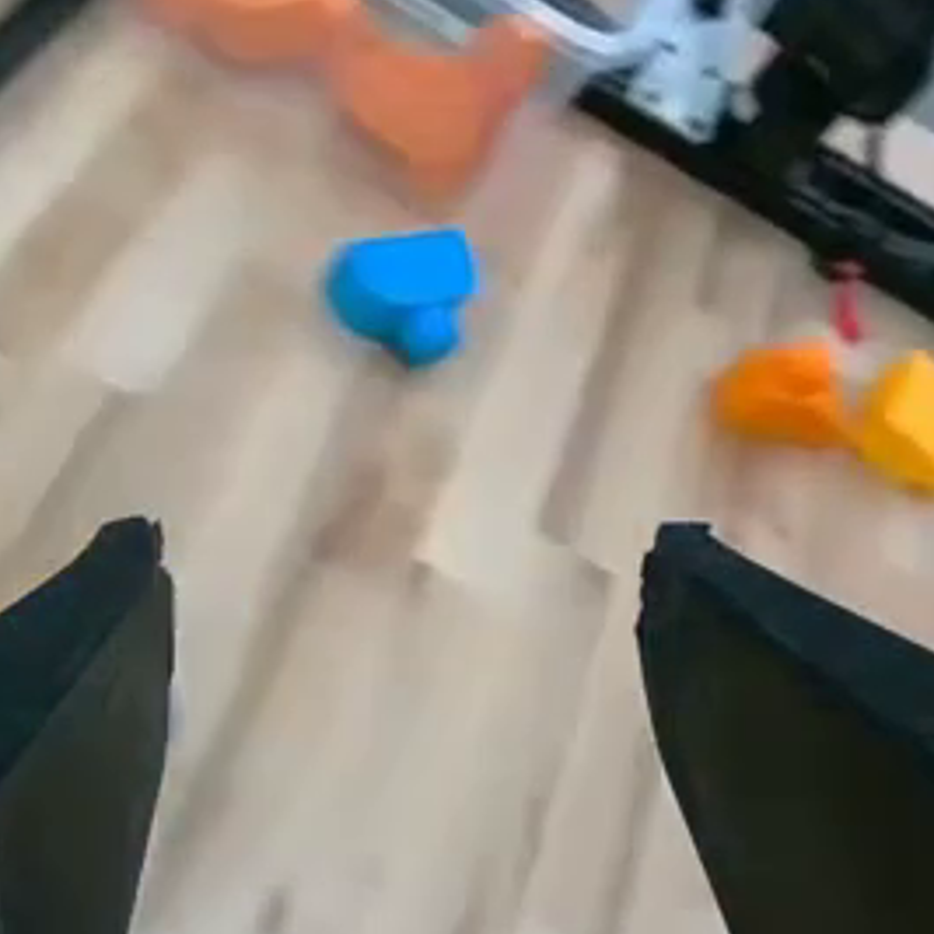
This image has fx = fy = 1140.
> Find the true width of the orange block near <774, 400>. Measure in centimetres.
5.8
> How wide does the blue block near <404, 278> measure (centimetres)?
6.7
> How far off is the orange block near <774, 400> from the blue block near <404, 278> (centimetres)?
20.0
